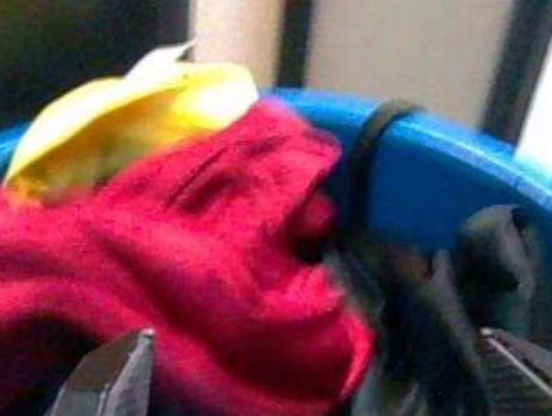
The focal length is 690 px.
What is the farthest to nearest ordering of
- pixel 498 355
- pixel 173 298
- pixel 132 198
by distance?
1. pixel 132 198
2. pixel 173 298
3. pixel 498 355

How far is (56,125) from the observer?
0.246m

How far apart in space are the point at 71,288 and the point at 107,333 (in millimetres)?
15

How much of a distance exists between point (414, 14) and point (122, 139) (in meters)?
0.714

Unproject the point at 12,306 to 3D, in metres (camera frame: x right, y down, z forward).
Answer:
(-0.065, 0.024, 0.164)

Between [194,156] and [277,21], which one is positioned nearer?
[194,156]

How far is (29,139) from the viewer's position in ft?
0.812

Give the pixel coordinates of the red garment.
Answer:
(100, 305)

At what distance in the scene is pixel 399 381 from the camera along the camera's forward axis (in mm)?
230

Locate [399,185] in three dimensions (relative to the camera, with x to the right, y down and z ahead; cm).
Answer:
(5.3, -0.9, 29.8)

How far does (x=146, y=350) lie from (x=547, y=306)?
0.175 meters

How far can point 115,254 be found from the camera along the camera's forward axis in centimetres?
17.8

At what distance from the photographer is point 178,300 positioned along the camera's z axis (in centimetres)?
17.6

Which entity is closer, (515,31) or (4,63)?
(4,63)

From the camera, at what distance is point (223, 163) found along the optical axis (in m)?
0.226

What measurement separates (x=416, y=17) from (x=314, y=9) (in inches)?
5.10

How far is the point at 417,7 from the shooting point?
2.930 ft

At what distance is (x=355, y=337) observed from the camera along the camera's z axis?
8.14 inches
